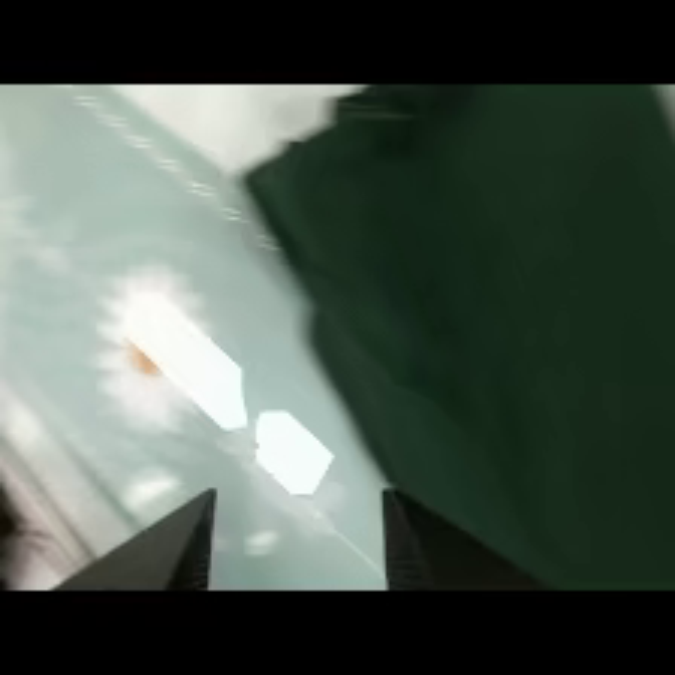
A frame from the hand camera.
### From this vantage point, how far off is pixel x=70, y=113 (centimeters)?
51.2 cm.

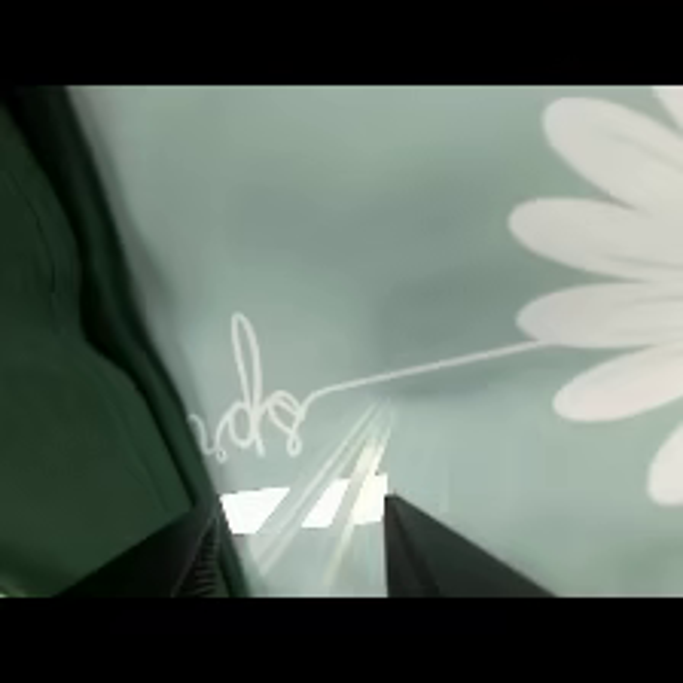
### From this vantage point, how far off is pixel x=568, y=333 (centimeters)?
16.3 cm.

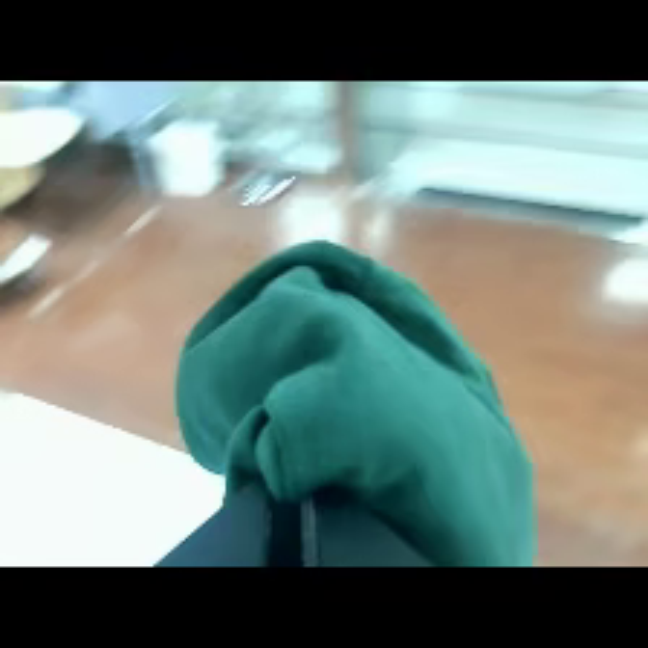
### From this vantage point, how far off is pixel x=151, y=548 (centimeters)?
74.9 cm.

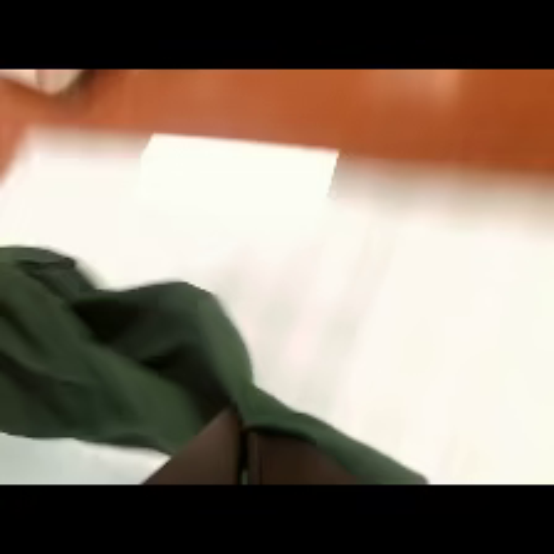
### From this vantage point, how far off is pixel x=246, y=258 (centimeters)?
64.7 cm.

